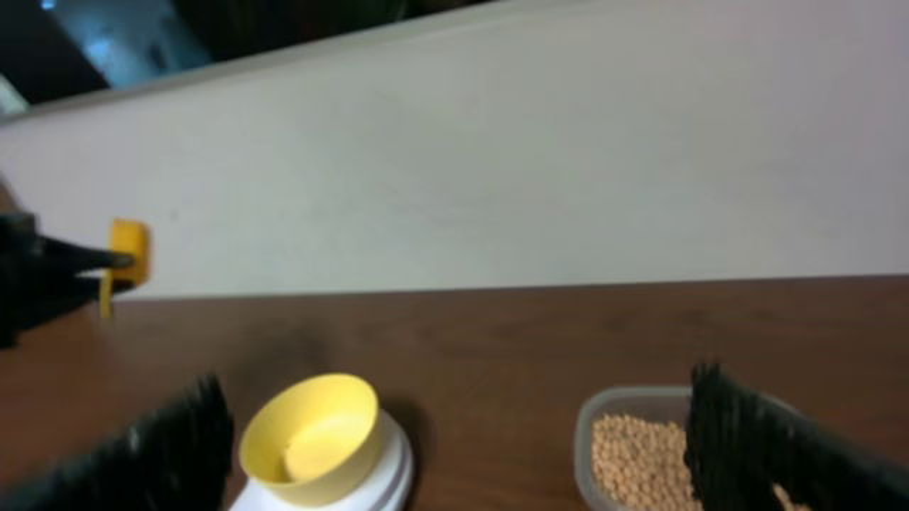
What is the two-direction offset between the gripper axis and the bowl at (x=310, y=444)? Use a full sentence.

Depth aside, aligning with the bowl at (x=310, y=444) needs a move of 0.129 metres left and 0.262 metres down.

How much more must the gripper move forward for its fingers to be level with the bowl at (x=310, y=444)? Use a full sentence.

In the gripper's forward direction, the gap from the tips to the bowl at (x=310, y=444) measures 0.235 metres.

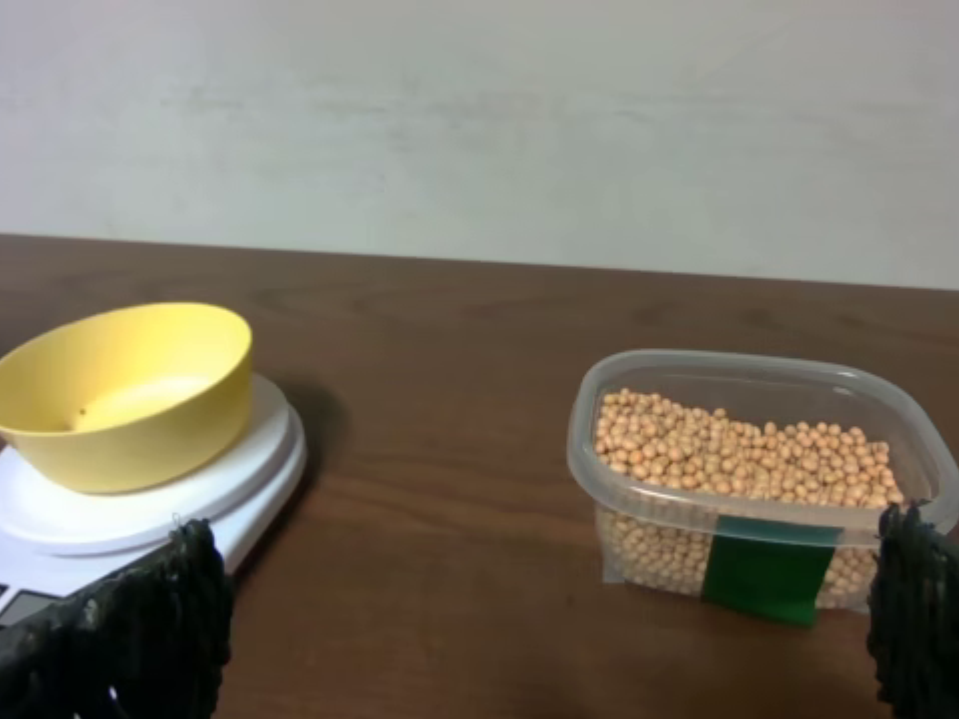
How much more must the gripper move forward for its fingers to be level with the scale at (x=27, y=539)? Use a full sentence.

In the gripper's forward direction, the gap from the tips to the scale at (x=27, y=539) measures 0.150 metres.

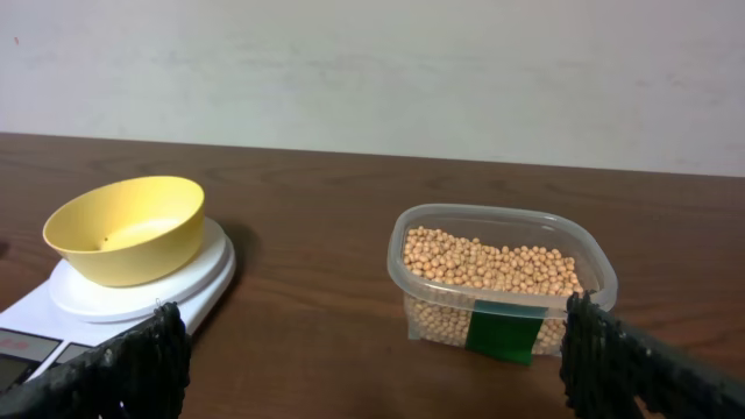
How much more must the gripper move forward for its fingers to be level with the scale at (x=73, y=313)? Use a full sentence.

In the gripper's forward direction, the gap from the tips to the scale at (x=73, y=313) measures 0.150 metres.

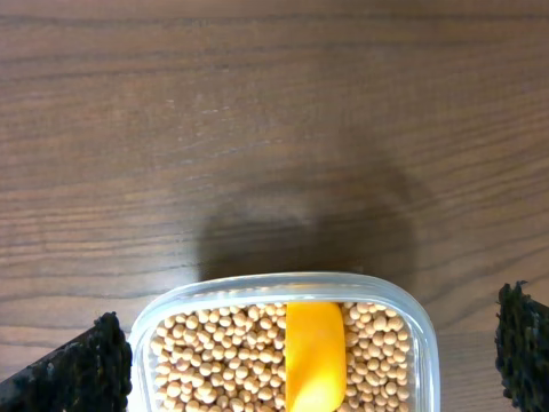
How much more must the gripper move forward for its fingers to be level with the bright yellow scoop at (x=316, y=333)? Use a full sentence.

In the gripper's forward direction, the gap from the tips to the bright yellow scoop at (x=316, y=333) measures 0.072 metres.

